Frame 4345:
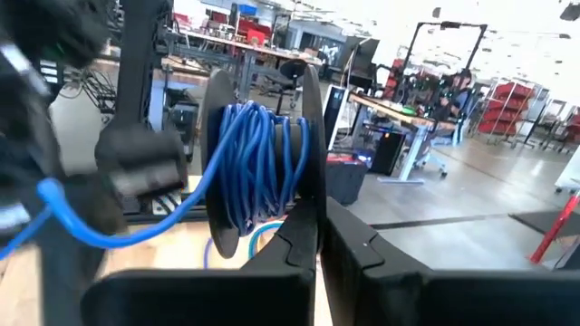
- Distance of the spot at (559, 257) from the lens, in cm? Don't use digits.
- two hundred twenty-eight centimetres
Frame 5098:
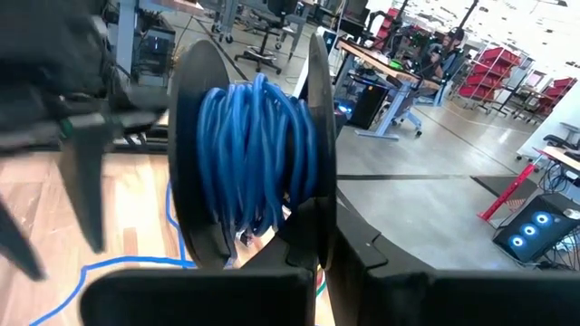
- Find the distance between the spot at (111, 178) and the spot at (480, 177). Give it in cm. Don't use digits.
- three hundred seventy centimetres
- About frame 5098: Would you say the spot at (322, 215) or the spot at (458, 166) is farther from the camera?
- the spot at (458, 166)
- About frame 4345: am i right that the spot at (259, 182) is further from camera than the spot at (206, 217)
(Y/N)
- N
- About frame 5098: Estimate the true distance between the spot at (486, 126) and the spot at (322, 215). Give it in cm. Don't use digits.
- six hundred six centimetres
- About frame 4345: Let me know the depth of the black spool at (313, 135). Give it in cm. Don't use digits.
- ten centimetres
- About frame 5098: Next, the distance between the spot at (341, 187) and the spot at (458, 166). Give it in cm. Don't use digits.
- one hundred ninety-three centimetres
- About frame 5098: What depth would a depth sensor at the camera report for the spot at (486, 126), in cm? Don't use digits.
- five hundred four centimetres
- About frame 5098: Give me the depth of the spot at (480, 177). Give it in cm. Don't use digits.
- three hundred twenty-three centimetres
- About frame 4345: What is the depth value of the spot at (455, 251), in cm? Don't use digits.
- two hundred thirteen centimetres
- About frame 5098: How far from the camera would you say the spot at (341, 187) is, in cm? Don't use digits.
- two hundred fourteen centimetres
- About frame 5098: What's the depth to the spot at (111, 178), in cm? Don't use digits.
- forty-two centimetres
